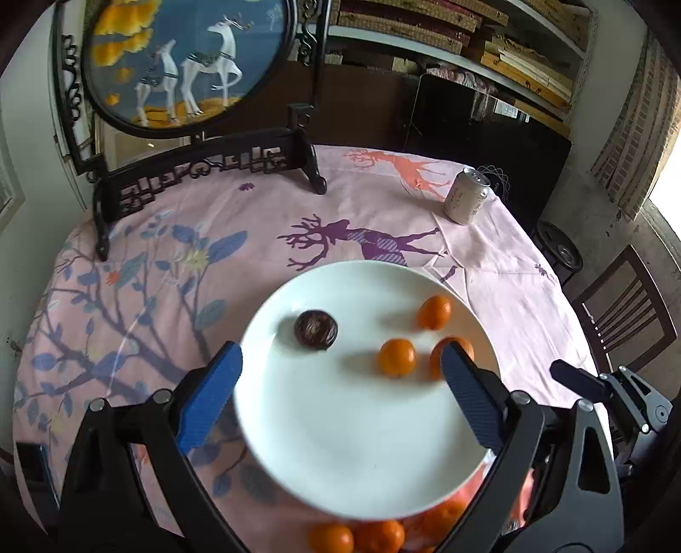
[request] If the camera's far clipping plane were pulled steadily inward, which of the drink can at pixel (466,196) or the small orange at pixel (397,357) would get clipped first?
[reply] the drink can
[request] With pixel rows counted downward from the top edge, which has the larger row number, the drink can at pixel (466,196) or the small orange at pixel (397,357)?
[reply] the small orange
